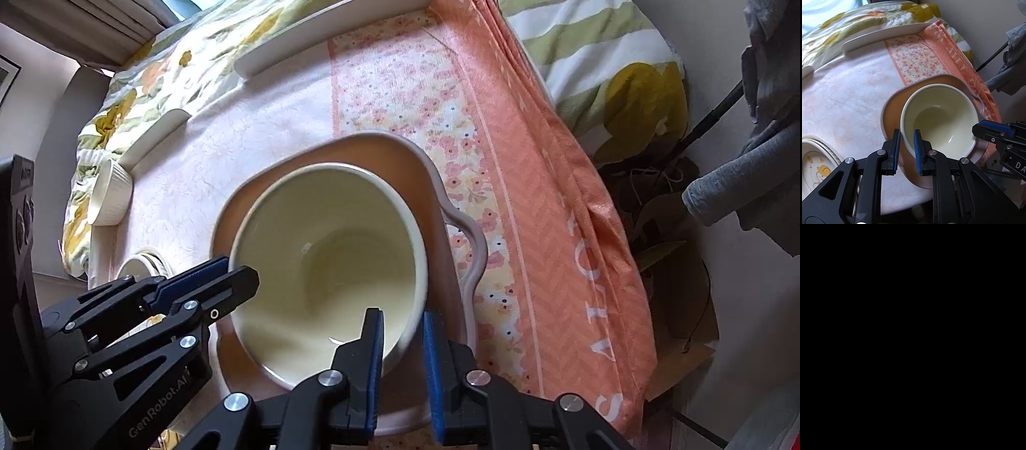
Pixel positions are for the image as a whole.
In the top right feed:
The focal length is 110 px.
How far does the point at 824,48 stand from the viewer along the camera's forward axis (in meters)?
0.33

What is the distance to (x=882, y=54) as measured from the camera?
0.22 m

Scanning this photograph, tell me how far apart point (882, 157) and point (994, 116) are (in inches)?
9.60

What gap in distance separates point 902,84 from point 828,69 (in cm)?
20.2

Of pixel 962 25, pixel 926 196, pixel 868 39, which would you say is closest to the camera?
pixel 926 196

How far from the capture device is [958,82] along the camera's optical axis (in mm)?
150

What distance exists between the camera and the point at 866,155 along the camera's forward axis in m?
0.17

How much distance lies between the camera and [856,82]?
0.20 m

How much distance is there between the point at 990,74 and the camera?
1.948 feet

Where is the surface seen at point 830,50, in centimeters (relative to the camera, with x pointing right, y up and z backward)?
(-42.4, 31.0, -35.2)

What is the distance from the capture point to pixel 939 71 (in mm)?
226

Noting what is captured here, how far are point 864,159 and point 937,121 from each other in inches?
4.60

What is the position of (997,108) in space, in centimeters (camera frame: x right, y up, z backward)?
(19.4, 0.4, -19.2)

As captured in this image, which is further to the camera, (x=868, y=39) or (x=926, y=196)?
(x=868, y=39)

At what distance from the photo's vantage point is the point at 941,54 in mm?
238

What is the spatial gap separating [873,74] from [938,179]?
218 millimetres

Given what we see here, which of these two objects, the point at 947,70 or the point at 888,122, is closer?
the point at 888,122

